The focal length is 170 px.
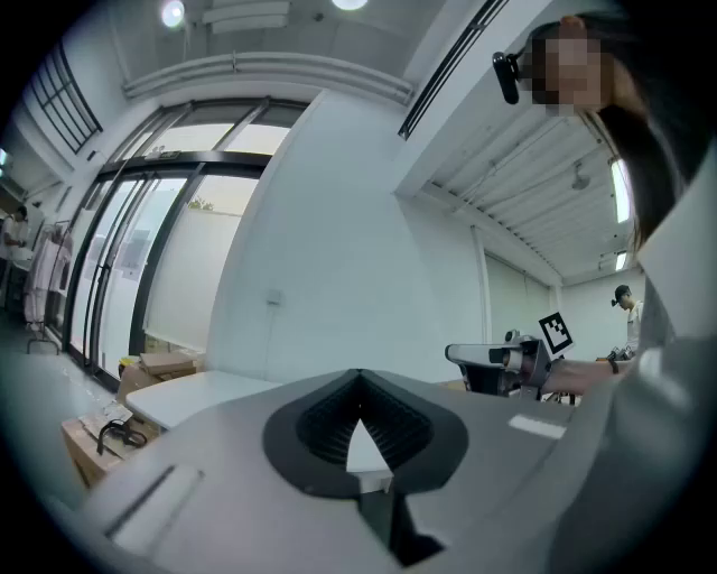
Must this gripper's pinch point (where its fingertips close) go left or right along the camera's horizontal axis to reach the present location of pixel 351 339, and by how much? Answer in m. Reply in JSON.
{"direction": "left", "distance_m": 0.051}

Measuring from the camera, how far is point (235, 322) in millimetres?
897

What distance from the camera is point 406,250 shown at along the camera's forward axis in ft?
4.609

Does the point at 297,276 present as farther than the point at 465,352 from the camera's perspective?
Yes

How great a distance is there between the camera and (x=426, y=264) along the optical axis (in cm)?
143.9

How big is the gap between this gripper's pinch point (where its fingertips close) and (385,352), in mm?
1124

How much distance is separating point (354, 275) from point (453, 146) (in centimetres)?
127.0

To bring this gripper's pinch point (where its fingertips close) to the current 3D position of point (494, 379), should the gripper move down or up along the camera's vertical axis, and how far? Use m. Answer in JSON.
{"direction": "down", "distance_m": 0.089}

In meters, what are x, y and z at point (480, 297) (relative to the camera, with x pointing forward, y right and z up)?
(1.587, 1.315, -0.128)

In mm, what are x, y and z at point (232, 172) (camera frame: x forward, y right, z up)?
(1434, -1413, 1285)

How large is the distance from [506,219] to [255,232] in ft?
9.708

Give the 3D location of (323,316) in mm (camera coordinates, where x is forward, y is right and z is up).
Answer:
(1071, -223, -201)

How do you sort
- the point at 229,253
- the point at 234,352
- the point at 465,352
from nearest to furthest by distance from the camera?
the point at 465,352 → the point at 234,352 → the point at 229,253

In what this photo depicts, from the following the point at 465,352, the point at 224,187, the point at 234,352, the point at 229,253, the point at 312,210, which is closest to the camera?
the point at 465,352

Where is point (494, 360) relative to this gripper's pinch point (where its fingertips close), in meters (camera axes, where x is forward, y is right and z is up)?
(0.070, 0.176, -0.047)

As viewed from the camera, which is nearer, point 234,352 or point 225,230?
point 234,352

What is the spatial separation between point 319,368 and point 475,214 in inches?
91.75

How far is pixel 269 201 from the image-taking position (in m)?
1.147

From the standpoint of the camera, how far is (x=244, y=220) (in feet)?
3.413

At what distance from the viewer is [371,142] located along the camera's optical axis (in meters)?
1.690

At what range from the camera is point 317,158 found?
1389mm

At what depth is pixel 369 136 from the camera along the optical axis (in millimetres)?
1723

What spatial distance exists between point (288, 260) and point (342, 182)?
89.0 centimetres

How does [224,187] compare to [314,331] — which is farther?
[224,187]

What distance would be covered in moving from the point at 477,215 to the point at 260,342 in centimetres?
257.3

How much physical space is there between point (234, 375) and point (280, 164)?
5.557 ft

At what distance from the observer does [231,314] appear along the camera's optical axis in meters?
0.898
